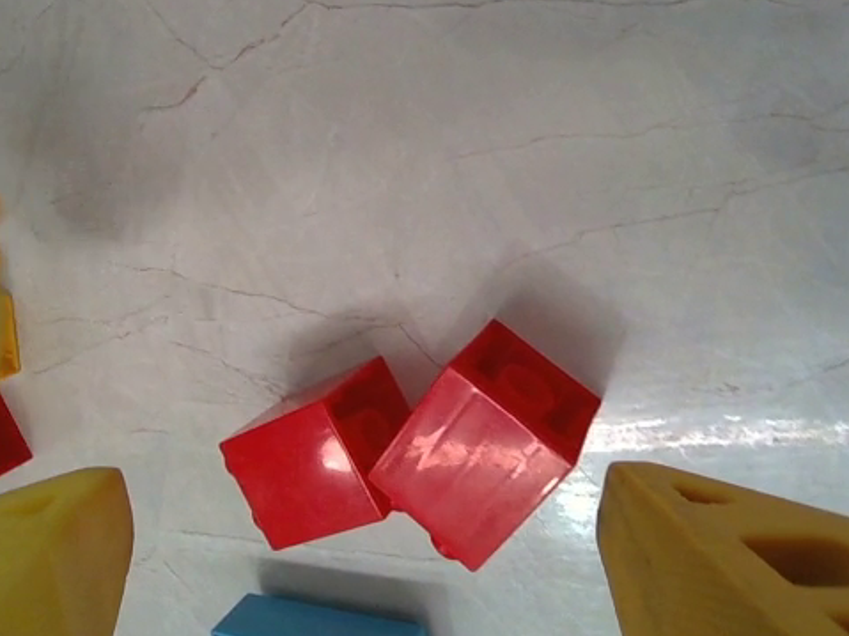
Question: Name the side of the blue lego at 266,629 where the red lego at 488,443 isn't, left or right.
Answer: left

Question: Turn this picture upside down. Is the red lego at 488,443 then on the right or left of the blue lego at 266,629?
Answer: left

